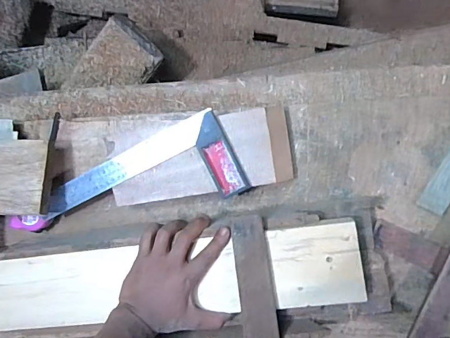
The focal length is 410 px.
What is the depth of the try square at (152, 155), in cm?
58.7
